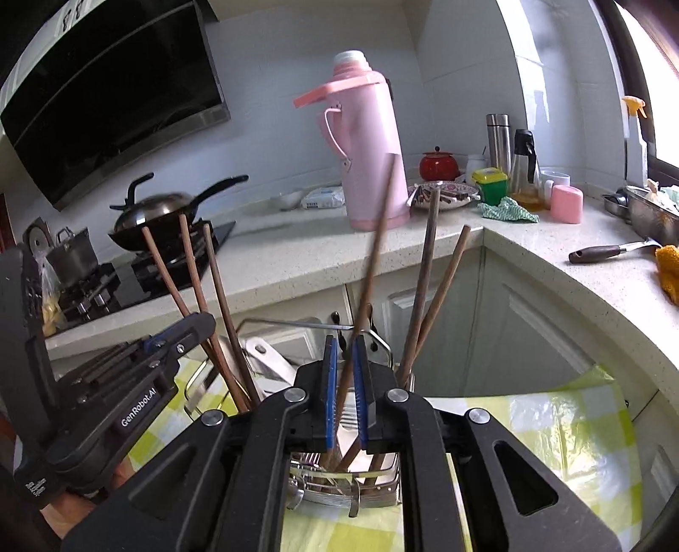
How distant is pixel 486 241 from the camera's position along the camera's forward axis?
446 mm

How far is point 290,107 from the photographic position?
0.78 m

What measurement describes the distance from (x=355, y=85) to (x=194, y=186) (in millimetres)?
763

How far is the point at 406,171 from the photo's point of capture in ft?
3.06

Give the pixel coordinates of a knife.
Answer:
[607,253]

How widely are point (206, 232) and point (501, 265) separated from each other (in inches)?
19.60

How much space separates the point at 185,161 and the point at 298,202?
0.49 metres

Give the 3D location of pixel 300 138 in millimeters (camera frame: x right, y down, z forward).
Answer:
(-150, -514, 845)

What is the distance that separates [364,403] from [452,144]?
3.156ft

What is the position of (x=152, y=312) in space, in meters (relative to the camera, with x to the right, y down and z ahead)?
(-0.362, 0.062, 0.404)

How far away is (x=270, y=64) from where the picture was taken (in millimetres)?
683

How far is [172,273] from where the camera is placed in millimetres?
553

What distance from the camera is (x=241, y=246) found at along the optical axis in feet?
1.99

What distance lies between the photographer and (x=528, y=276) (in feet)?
1.24

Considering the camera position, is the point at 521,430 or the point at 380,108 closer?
the point at 521,430

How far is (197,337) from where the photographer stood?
15.4 centimetres

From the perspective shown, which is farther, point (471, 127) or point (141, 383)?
point (471, 127)

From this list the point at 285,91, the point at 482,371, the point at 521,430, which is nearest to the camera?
the point at 521,430

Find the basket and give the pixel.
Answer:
(344, 488)
